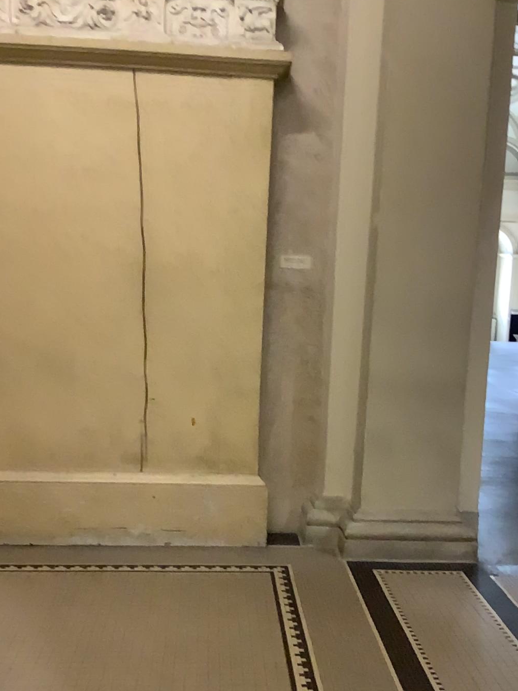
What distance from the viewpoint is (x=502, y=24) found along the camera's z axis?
14.0ft

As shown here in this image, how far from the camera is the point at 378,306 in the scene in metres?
4.42

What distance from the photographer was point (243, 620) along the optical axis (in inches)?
143

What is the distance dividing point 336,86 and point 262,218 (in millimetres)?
822

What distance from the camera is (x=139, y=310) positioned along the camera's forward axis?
4454 millimetres

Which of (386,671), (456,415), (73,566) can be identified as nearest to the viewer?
(386,671)

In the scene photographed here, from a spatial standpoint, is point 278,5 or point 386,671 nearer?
point 386,671

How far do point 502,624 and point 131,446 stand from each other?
83.4 inches

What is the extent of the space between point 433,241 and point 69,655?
106 inches

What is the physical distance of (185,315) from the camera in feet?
14.7

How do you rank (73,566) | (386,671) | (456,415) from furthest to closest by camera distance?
(456,415) → (73,566) → (386,671)

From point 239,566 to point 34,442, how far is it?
130 cm

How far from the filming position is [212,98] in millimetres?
4365

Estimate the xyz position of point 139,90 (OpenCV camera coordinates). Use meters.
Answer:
(-0.62, -1.33, 4.32)

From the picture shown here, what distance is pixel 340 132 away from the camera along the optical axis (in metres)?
4.54

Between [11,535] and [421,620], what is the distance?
2.22 meters

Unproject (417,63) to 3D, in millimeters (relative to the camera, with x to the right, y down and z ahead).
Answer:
(820, -1458, 4267)

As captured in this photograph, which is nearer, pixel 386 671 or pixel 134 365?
pixel 386 671

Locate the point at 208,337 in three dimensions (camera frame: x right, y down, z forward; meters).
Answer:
(-0.27, -0.04, 4.49)

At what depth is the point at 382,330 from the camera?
442 cm

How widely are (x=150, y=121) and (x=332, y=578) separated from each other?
2.55m

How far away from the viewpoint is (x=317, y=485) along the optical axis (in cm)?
478

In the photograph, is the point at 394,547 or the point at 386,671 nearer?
the point at 386,671
